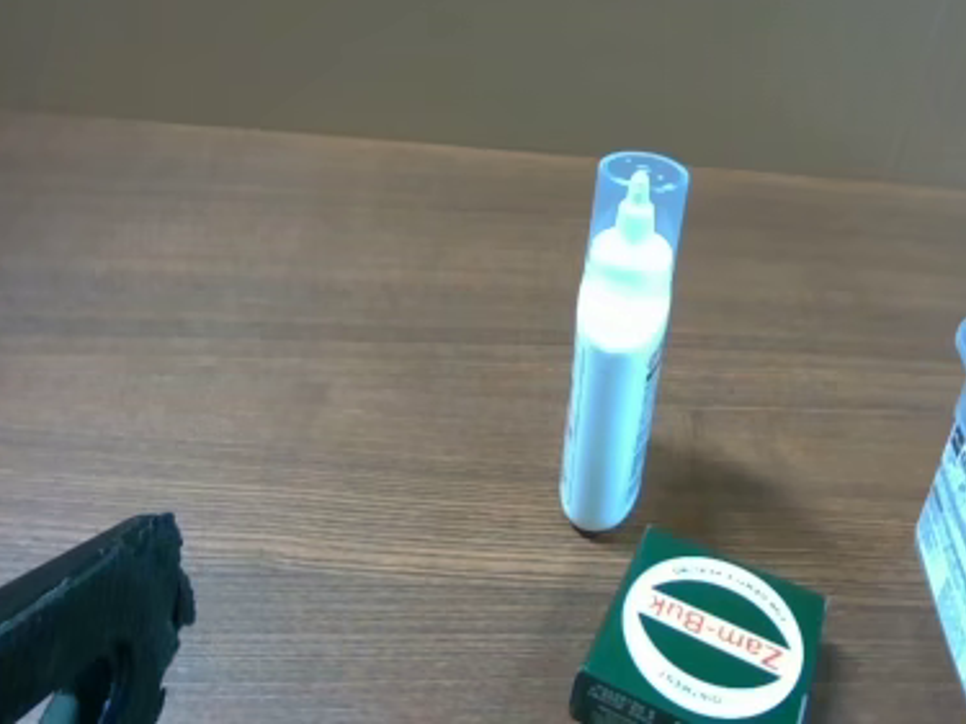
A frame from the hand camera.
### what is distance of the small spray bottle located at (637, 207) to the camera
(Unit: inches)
10.7in

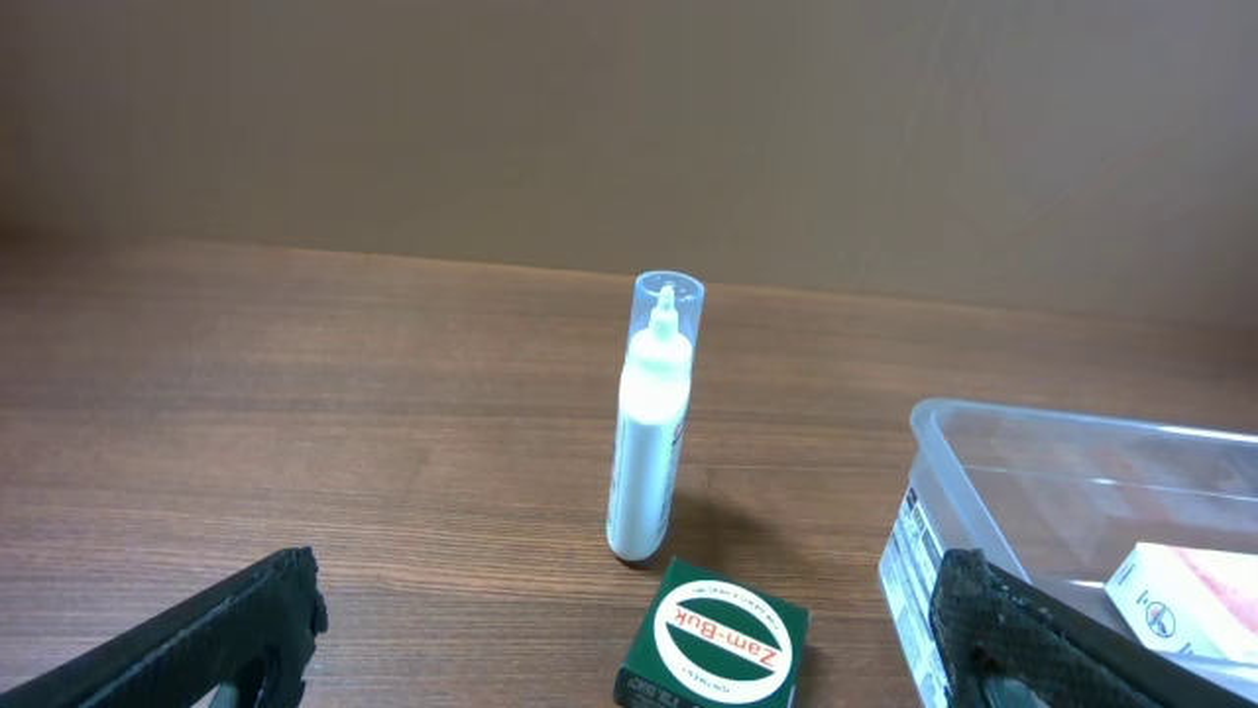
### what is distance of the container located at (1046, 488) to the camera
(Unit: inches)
12.1in

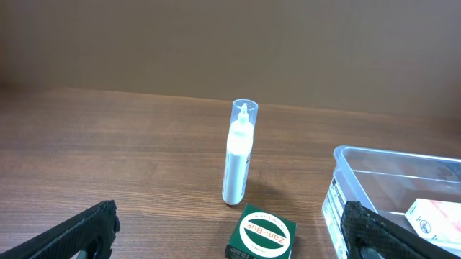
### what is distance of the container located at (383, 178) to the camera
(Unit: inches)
12.1in

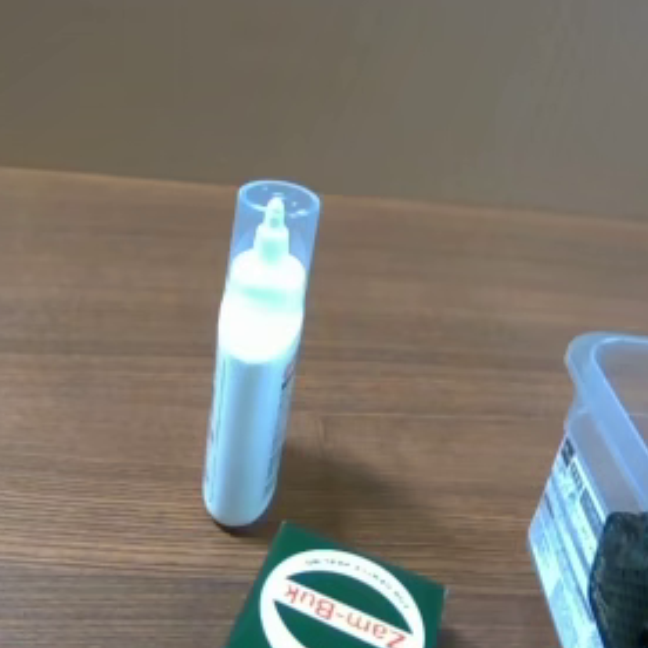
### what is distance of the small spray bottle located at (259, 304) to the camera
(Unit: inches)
10.7in

